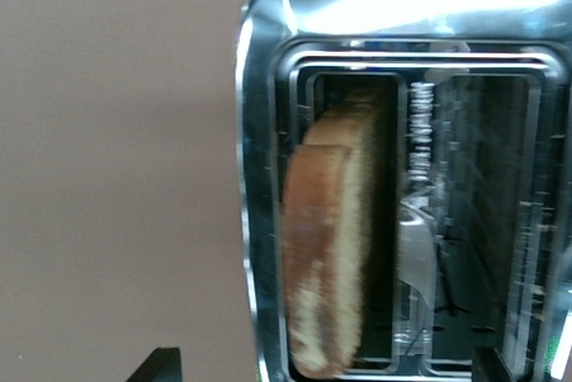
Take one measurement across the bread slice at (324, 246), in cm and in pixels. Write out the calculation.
Physical size ≈ 11.4 cm
Edge pixels: (307, 375), (345, 99)
Size in the image = √((345 − 307)² + (375 − 99)²) = 279 px
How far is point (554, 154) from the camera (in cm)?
19.7
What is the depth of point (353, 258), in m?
0.19
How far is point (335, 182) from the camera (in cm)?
16.8
